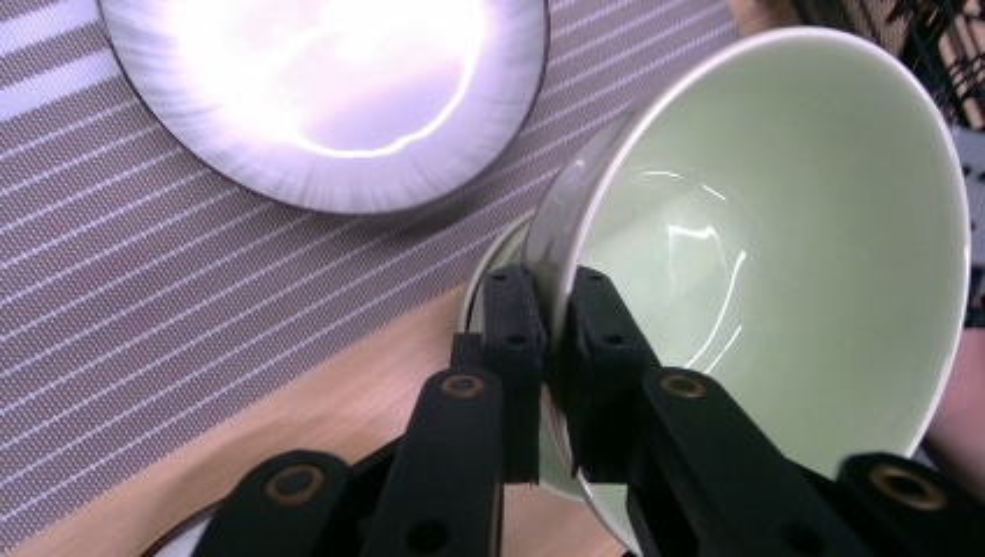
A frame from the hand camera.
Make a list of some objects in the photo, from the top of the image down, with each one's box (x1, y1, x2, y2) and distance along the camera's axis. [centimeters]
striped gray placemat: [0, 0, 739, 552]; 22.1 cm
white plate: [102, 0, 548, 214]; 23.3 cm

